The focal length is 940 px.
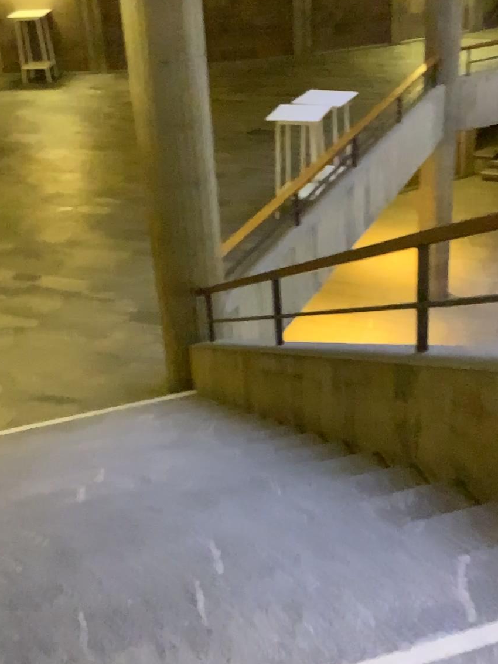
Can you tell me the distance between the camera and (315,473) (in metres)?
3.56

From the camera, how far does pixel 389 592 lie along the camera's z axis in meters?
2.18

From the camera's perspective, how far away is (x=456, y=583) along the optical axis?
83.2 inches

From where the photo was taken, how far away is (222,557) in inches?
105

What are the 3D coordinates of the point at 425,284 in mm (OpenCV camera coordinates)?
(612, -164, 3250)

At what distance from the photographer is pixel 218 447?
14.7 ft

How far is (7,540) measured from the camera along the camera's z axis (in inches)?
132

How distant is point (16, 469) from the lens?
471cm

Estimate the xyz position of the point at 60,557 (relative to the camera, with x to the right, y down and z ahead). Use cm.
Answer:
(-60, 71, 298)

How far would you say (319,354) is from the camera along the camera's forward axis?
4.16 m

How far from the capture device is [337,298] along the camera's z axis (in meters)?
4.14
